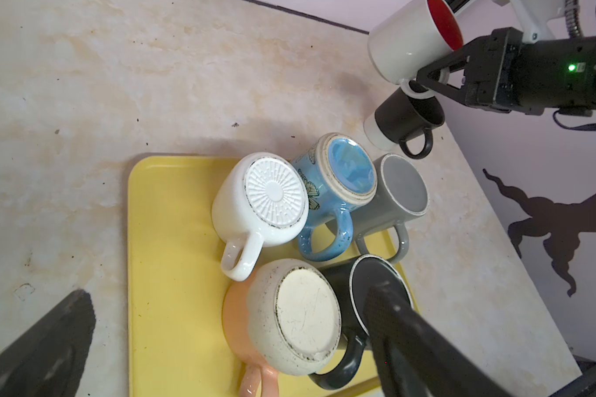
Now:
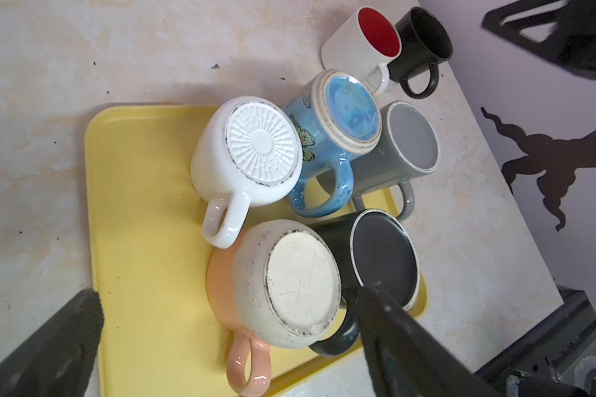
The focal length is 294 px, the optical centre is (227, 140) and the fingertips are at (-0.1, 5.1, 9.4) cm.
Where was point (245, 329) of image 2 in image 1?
[257, 356]
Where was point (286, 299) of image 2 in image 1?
[293, 327]
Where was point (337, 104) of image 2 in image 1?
[337, 162]
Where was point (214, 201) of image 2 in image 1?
[232, 241]
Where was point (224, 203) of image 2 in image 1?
[241, 242]
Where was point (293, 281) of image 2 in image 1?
[299, 311]
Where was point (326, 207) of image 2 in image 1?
[329, 251]
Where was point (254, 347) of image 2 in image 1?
[264, 375]
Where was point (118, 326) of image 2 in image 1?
[145, 347]
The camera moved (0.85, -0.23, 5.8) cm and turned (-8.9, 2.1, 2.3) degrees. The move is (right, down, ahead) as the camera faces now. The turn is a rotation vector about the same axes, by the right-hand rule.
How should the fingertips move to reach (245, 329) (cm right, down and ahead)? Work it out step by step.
In image 1: (257, 356)
Lens distortion: small, but non-square pixels can throw off triangulation
Depth by eye ≈ 22.9 cm
Right of the camera ≈ 1.4 cm
Down from the camera ≈ 13.8 cm
From the fingertips = (right, down, depth) - fingertips = (1.4, 13.8, 22.9) - (-0.1, 5.1, 9.4) = (1.5, 8.7, 13.5) cm
Between the fingers? no
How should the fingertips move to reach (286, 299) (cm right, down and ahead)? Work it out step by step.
In image 1: (293, 327)
Lens distortion: small, but non-square pixels can throw off triangulation
Depth by eye ≈ 21.1 cm
Right of the camera ≈ 4.2 cm
Down from the camera ≈ 10.7 cm
From the fingertips = (right, down, depth) - fingertips = (4.2, 10.7, 21.1) - (-0.1, 5.1, 9.4) = (4.3, 5.6, 11.7) cm
Between the fingers? no
